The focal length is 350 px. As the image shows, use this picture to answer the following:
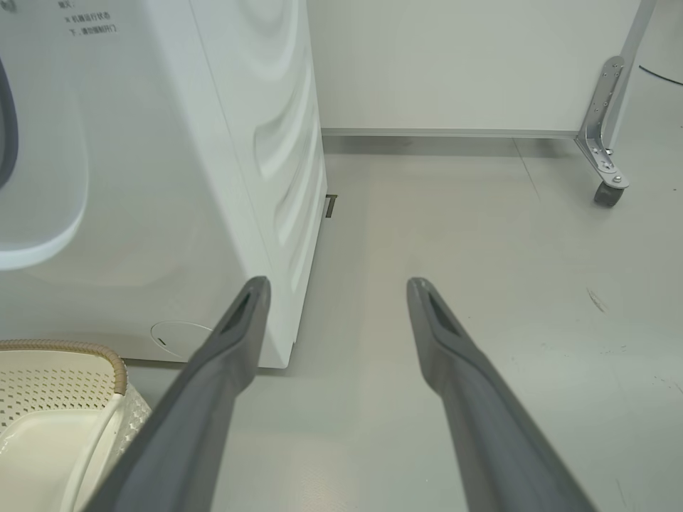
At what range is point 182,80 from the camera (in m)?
0.218

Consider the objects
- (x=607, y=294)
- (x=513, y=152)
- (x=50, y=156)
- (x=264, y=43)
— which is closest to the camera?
(x=50, y=156)

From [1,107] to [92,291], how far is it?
0.193m

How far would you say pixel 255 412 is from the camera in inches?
17.81

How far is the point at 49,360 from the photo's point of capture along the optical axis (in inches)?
14.97

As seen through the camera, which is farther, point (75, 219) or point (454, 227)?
point (454, 227)

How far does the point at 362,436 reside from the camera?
422 millimetres

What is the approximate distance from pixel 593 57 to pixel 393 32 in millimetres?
392

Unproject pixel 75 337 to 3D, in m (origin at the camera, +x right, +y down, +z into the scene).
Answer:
(-0.363, 0.110, 0.441)

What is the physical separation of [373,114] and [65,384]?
30.32 inches

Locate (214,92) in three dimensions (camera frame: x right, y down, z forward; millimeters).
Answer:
(-94, -121, 261)

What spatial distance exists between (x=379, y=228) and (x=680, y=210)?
592 millimetres

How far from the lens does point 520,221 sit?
707 mm

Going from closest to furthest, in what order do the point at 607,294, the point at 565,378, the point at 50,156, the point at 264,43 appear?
the point at 50,156
the point at 264,43
the point at 565,378
the point at 607,294

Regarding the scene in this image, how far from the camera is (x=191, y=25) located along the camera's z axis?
0.228 meters

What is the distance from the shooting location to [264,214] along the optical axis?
1.220ft

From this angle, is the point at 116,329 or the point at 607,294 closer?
the point at 116,329

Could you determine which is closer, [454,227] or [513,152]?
[454,227]

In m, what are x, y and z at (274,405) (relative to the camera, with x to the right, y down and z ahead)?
(-0.092, 0.206, 0.459)

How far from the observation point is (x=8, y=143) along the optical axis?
267mm

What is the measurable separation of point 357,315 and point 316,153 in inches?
12.96

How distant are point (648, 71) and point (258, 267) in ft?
5.276

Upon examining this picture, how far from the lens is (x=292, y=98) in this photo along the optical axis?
49.6 centimetres
